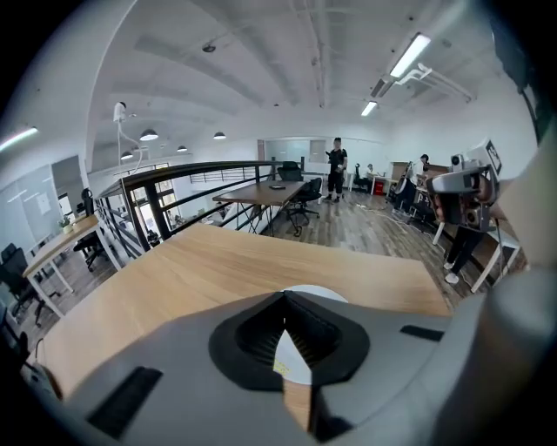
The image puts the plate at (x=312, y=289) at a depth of 21.7 cm.
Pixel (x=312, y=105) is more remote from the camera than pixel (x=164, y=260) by 370.7 cm.
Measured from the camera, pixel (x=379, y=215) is 259.9 cm away.
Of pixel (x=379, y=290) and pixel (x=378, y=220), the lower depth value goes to pixel (x=379, y=290).
